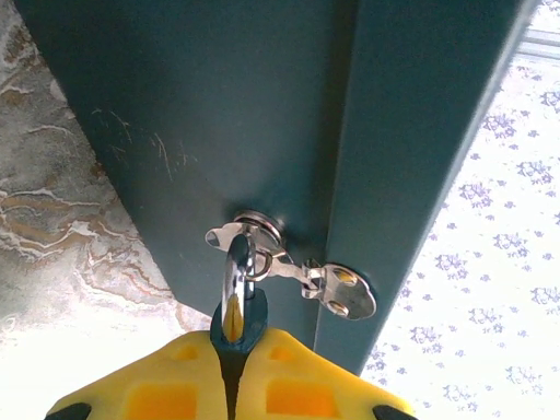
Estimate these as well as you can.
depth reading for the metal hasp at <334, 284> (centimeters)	8.8
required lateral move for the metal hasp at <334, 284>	right
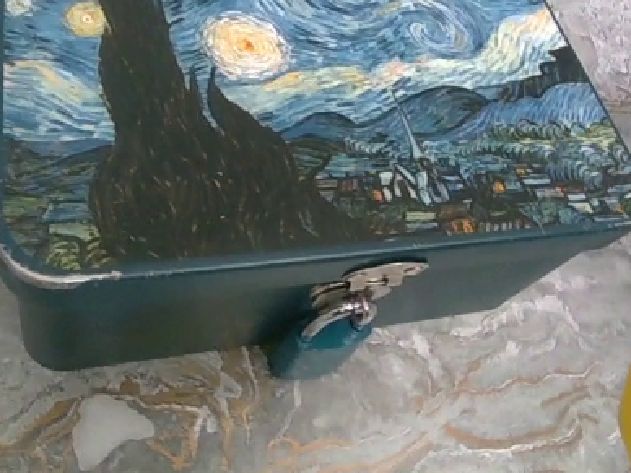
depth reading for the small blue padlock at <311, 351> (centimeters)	18.0
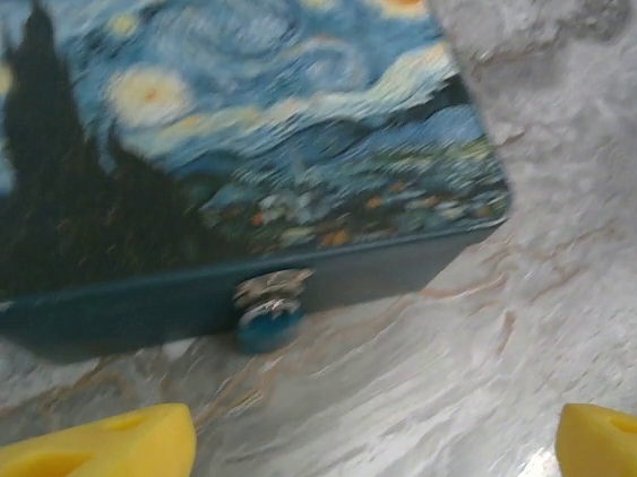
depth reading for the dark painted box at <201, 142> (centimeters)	13.2
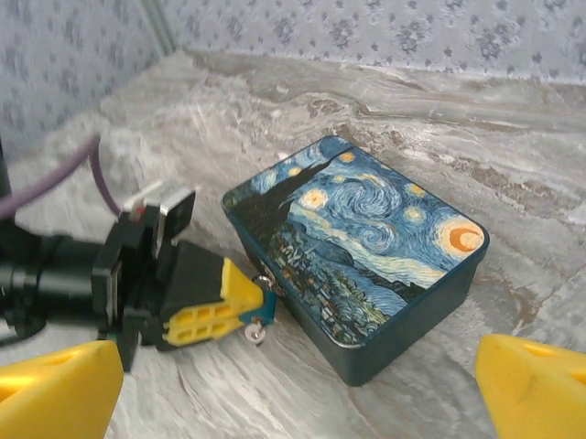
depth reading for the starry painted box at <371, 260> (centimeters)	23.7
